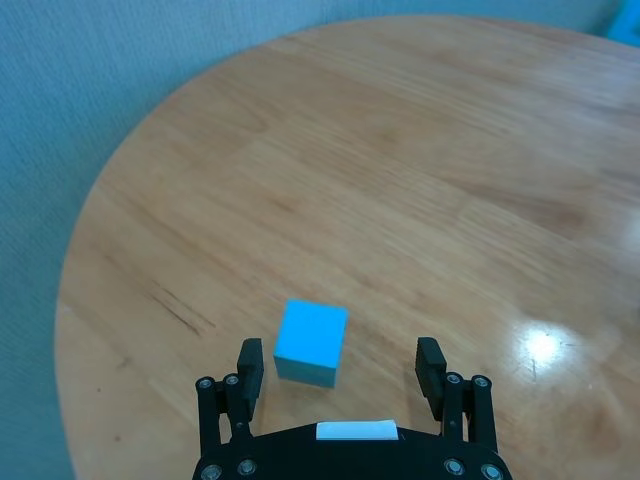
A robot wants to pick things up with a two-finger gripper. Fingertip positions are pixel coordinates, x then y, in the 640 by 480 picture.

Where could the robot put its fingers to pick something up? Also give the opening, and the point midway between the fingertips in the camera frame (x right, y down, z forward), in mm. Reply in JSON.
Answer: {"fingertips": [[262, 341], [362, 361]], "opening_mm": 53, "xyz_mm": [-2, 55, 202]}

